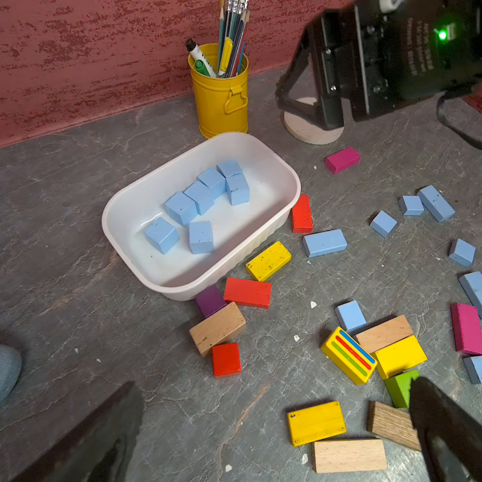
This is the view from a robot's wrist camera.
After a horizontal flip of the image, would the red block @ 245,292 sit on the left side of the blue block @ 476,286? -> no
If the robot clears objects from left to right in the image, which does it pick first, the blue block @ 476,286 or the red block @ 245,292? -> the red block
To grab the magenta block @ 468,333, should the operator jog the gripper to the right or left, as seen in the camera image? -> right
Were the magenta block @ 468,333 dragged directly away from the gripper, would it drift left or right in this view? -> right
